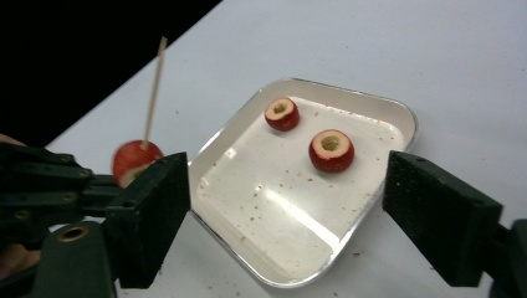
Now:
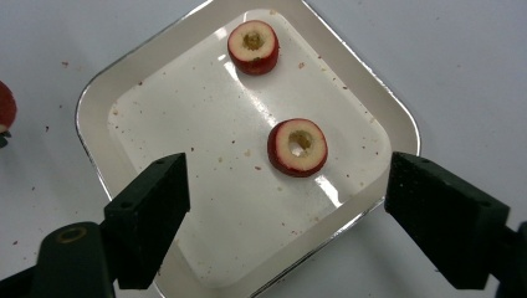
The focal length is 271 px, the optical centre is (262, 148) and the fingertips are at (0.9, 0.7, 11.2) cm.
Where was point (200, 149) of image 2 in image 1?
[265, 185]
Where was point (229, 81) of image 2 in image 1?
[272, 140]
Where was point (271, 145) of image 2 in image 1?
[311, 152]
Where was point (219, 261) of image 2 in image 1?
[303, 254]
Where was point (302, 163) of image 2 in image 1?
[336, 152]
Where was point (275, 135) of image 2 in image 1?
[311, 145]
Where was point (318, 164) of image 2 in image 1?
[348, 149]
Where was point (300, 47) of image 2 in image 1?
[311, 106]
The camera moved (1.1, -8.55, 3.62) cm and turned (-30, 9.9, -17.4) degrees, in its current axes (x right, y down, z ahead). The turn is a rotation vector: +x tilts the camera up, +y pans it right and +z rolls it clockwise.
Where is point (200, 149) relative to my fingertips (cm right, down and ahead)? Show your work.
Match in image 1: (265, 185)
Lens distortion: small
With the camera's turn undone = (265, 185) rotated by (30, -9.9, 17.4) degrees = (227, 30)
Parallax in y = 30 − 149 = -119 px
Pixels from centre = 30 − 148 = -118 px
Depth = (focal length × move down − pixels from centre × move ahead) / parallax = (271 × (-8.55) − (-118) × 3.62) / (-119) = (-2317.05 − (-427.16)) / (-119) = -1889.89 / (-119) = 15.9 cm
Right of the camera = (x − centre x) × depth / focal length = (200 − 262) × 15.9 / 271 = -3.6 cm
Down from the camera = (y − centre y) × depth / focal length = (149 − 148) × 15.9 / 271 = 0.1 cm
Offset = (right, down, depth) − fingertips = (-3.6, 0.1, 15.9) − (0.9, 0.7, 11.2) = (-4.5, -0.6, 4.7) cm
Would closing now pinch that exact spot? no
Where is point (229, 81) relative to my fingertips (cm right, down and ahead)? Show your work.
Match in image 1: (272, 140)
Lens distortion: small
With the camera's turn undone = (272, 140) rotated by (30, -9.9, 17.4) degrees = (249, -22)
Parallax in y = -22 − 81 = -103 px
Pixels from centre = -22 − 148 = -170 px
Depth = (focal length × move down − pixels from centre × move ahead) / parallax = (271 × (-8.55) − (-170) × 3.62) / (-103) = (-2317.05 − (-615.4)) / (-103) = -1701.65 / (-103) = 16.5 cm
Right of the camera = (x − centre x) × depth / focal length = (229 − 262) × 16.5 / 271 = -2.0 cm
Down from the camera = (y − centre y) × depth / focal length = (81 − 148) × 16.5 / 271 = -4.1 cm
Offset = (right, down, depth) − fingertips = (-2.0, -4.1, 16.5) − (0.9, 0.7, 11.2) = (-2.9, -4.8, 5.3) cm
Would closing now pinch that exact spot? no
